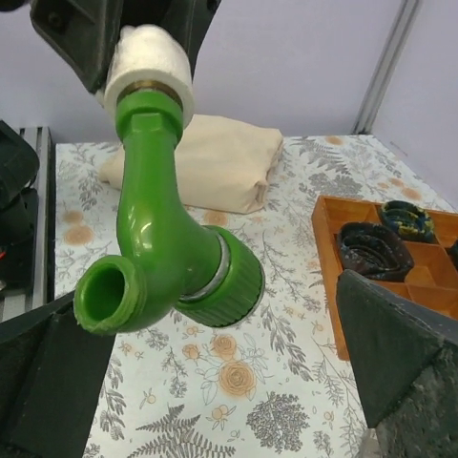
required lateral move for the white fitting at (147, 54):
left
fingertip-to-ribbed green knob at (239, 293) distance:
10 mm
the bright green faucet L-R distance from jaws:
left 15 mm
remaining end effector advance to the white fitting at (147, 54):
66 mm
the bright green faucet depth estimate:
114 mm
